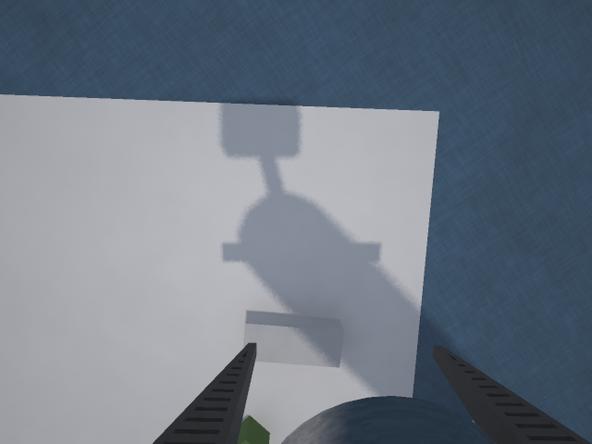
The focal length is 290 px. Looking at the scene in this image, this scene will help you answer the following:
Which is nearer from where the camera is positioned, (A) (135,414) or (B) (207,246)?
(B) (207,246)

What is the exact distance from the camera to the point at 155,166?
0.274 metres

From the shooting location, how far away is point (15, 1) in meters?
0.254

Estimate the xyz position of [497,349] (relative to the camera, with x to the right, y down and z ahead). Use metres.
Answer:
(0.210, 0.133, 0.306)

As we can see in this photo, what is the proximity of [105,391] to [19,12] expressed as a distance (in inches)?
14.31

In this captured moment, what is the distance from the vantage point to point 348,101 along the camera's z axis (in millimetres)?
270

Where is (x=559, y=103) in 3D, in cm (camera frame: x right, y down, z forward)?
(24.5, -11.1, 27.3)

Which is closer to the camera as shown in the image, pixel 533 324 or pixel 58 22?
pixel 58 22

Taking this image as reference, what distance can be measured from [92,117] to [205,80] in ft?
0.358

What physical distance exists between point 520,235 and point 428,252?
0.301 ft

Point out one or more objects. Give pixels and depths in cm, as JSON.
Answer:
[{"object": "block", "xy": [295, 339], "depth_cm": 27.3}]

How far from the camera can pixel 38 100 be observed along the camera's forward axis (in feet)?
0.866

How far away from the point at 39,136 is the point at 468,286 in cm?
43.4

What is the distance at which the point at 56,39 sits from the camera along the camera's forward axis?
0.259 meters

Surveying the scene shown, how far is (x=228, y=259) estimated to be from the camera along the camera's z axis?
28.7 cm

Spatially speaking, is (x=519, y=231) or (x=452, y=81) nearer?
(x=452, y=81)

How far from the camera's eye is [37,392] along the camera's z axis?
302mm

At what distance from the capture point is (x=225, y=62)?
0.865 ft
